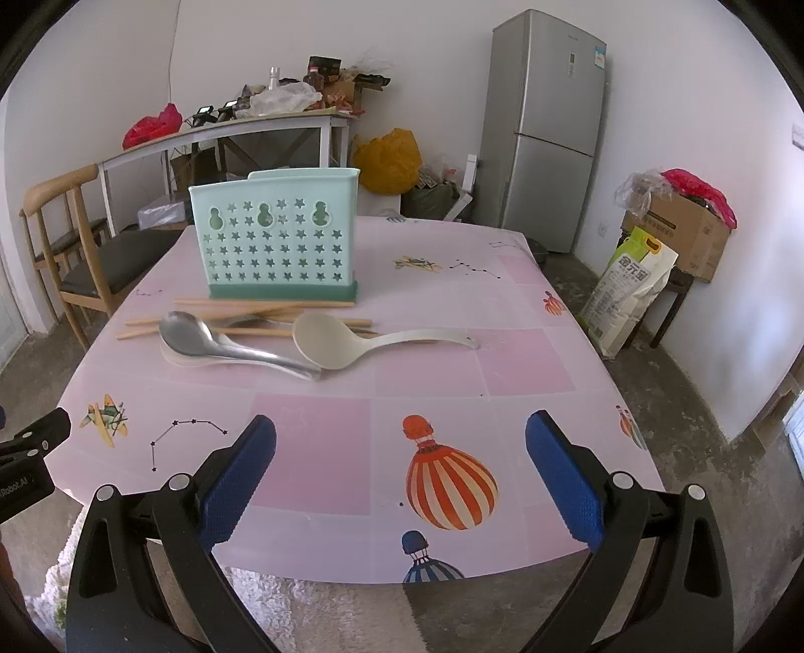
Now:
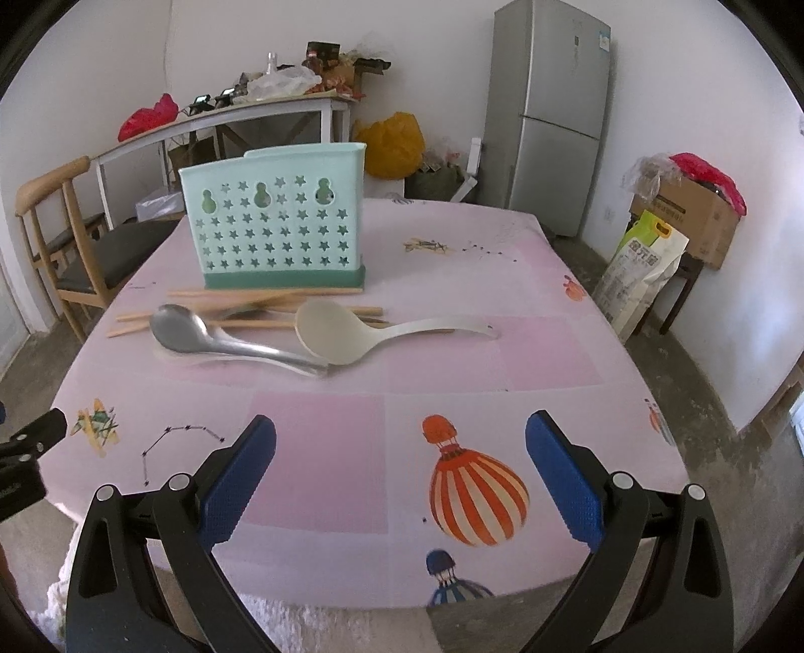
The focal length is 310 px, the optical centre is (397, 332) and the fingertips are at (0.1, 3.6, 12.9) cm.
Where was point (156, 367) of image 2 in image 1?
[164, 368]
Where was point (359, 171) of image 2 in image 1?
[353, 195]
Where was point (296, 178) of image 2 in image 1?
[296, 201]
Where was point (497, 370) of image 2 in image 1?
[475, 377]
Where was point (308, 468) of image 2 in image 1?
[302, 459]
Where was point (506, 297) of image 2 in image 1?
[488, 311]
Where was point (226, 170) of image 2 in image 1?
[233, 190]
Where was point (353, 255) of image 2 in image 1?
[346, 272]
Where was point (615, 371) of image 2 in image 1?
[589, 380]
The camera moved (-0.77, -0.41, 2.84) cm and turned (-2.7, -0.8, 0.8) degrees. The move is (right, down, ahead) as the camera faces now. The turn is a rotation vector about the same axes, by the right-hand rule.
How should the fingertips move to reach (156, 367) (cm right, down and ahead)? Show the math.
Same point in image 1: (164, 368)
Lens distortion: too large to triangulate
Depth ≈ 21.0 cm
Right of the camera ≈ -21.2 cm
Down from the camera ≈ 3.1 cm
From the fingertips = (right, down, depth) - fingertips = (-21.2, 3.1, 21.0) - (0.1, 3.6, 12.9) = (-21.3, -0.5, 8.1) cm
Would the fingertips close on that exact spot? no
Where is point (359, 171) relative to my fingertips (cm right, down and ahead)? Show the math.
Same point in image 1: (353, 195)
Lens distortion: too large to triangulate
Depth ≈ 23.5 cm
Right of the camera ≈ -3.2 cm
Down from the camera ≈ -13.6 cm
From the fingertips = (right, down, depth) - fingertips = (-3.2, -13.6, 23.5) - (0.1, 3.6, 12.9) = (-3.3, -17.2, 10.6) cm
Would the fingertips close on that exact spot? no
